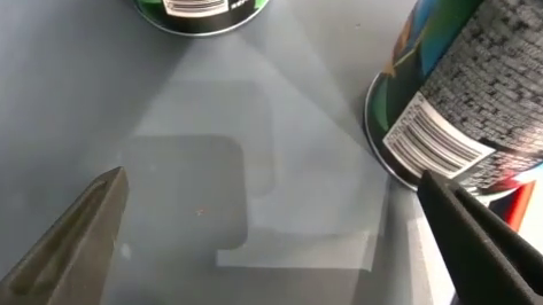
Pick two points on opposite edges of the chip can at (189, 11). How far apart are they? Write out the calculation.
True size: about 5.1 cm
Opposite edges: (139, 11), (258, 11)
Apparent size = 258 - 139 = 119 px
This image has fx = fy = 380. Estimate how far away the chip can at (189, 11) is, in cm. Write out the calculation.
Distance = focal length * true size / apparent size = 380 * 5.1 / 119 = 16.3 cm
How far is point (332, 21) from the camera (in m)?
0.165
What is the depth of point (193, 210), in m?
0.146
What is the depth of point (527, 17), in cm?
6.8
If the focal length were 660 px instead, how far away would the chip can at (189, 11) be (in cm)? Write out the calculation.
Distance = focal length * true size / apparent size = 660 * 5.1 / 119 = 28.3 cm
